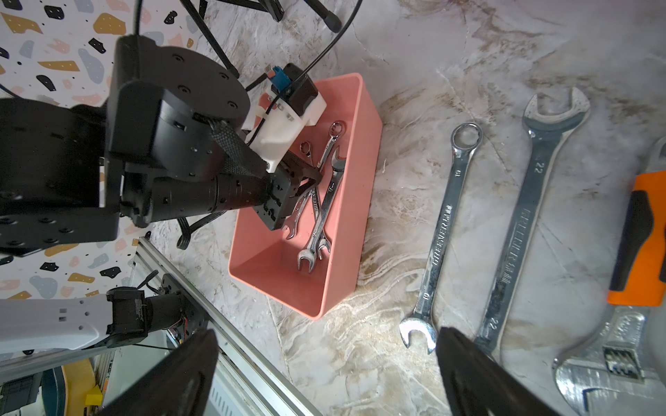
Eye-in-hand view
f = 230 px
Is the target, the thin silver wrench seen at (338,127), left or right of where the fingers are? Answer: right
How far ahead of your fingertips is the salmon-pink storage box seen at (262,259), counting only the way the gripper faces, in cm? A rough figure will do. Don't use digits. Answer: twenty-two centimetres
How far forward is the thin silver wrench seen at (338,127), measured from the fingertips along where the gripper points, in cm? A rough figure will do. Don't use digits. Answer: twenty-eight centimetres
